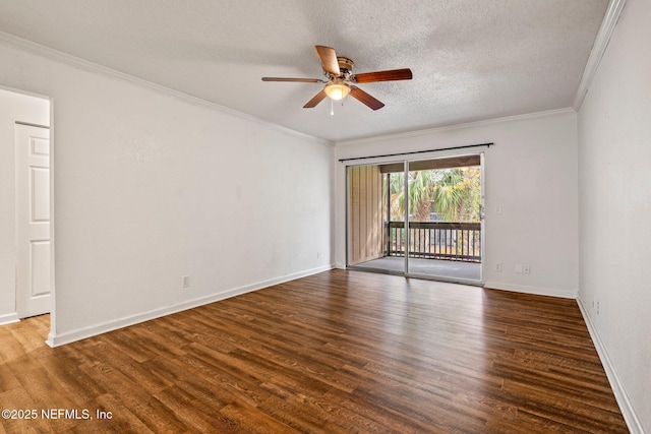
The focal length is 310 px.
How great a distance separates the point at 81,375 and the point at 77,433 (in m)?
0.71

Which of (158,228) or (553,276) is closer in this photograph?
(158,228)

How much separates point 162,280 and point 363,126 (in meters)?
3.59

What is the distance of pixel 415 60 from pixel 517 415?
2738 millimetres

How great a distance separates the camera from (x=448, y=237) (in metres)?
5.73

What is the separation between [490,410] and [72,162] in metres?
3.77

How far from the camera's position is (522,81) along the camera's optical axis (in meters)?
3.27

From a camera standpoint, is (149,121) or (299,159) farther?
(299,159)

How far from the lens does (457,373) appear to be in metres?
2.25

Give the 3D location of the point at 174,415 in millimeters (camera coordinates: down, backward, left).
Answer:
(1145, -1806, 872)

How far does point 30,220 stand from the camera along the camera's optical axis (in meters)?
3.50

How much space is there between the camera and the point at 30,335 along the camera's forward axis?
294cm

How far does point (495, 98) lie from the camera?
12.3 ft

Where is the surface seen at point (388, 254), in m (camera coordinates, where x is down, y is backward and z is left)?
(0.83, -6.91, -1.38)

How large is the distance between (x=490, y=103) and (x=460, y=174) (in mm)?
1414

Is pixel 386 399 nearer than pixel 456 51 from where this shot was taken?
Yes

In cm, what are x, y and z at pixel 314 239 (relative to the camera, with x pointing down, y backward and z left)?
(42, -584, 20)

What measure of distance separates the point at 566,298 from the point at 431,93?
3250mm

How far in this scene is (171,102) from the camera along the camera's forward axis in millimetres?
3582

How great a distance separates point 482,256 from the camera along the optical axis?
190 inches

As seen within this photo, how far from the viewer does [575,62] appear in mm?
2824

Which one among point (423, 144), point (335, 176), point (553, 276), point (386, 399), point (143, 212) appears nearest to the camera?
point (386, 399)

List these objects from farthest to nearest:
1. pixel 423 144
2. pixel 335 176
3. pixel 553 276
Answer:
pixel 335 176
pixel 423 144
pixel 553 276
